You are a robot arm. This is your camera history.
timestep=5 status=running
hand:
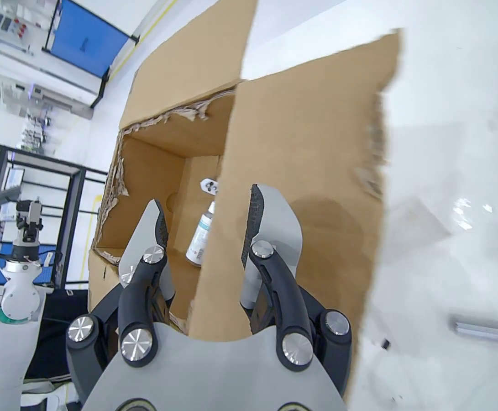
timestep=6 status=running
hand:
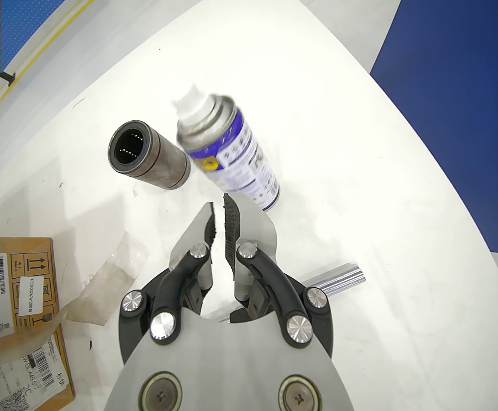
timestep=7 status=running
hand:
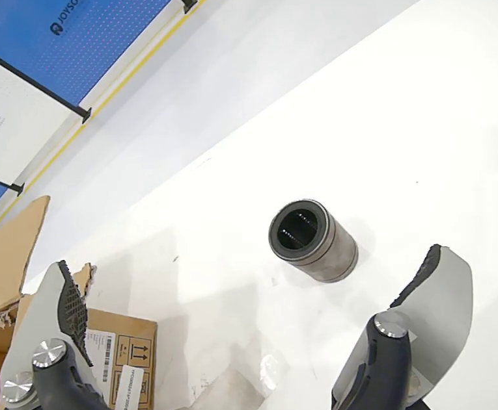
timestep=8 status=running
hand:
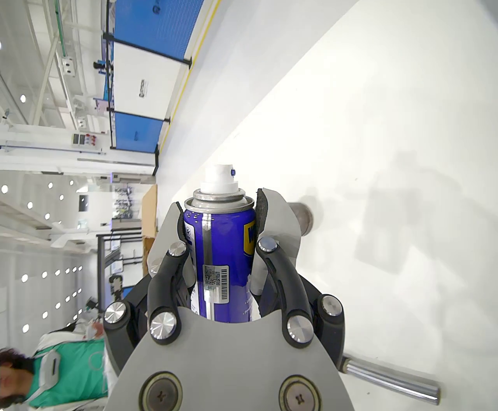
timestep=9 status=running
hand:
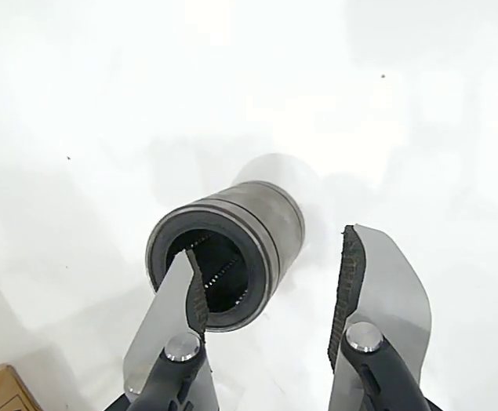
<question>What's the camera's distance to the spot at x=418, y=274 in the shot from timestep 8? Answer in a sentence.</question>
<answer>The spot at x=418, y=274 in the shot from timestep 8 lies at roughly 16.0 centimeters from the camera.</answer>
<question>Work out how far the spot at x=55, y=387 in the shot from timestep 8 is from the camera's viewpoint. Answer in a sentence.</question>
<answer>The range from the camera to the spot at x=55, y=387 in the shot from timestep 8 is 67.3 centimeters.</answer>
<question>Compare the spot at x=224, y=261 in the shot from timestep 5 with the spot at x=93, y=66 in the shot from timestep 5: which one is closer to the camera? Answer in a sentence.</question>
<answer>Looking at the spot at x=224, y=261 in the shot from timestep 5 and the spot at x=93, y=66 in the shot from timestep 5, the camera sits closer to the spot at x=224, y=261 in the shot from timestep 5.</answer>
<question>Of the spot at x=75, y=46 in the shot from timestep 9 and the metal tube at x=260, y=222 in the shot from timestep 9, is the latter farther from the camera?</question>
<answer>no</answer>
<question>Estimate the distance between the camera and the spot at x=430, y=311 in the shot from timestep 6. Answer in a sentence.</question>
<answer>The image puts the spot at x=430, y=311 in the shot from timestep 6 at a depth of 14.3 centimeters.</answer>
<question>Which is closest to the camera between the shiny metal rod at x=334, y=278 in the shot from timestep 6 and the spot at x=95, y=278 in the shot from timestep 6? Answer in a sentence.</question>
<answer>Weighing the shiny metal rod at x=334, y=278 in the shot from timestep 6 against the spot at x=95, y=278 in the shot from timestep 6 for camera distance, the nearer is the shiny metal rod at x=334, y=278 in the shot from timestep 6.</answer>
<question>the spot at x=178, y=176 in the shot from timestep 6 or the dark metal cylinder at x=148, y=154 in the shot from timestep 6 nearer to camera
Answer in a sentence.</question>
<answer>Between the spot at x=178, y=176 in the shot from timestep 6 and the dark metal cylinder at x=148, y=154 in the shot from timestep 6, the lens is nearest to the dark metal cylinder at x=148, y=154 in the shot from timestep 6.</answer>
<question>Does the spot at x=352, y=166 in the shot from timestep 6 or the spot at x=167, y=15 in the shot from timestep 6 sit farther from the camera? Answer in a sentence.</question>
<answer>Of the spot at x=352, y=166 in the shot from timestep 6 and the spot at x=167, y=15 in the shot from timestep 6, the more remote from the camera is the spot at x=167, y=15 in the shot from timestep 6.</answer>
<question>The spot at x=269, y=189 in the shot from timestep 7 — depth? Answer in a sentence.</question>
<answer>The distance between the lens and the spot at x=269, y=189 in the shot from timestep 7 is 37.2 centimeters.</answer>
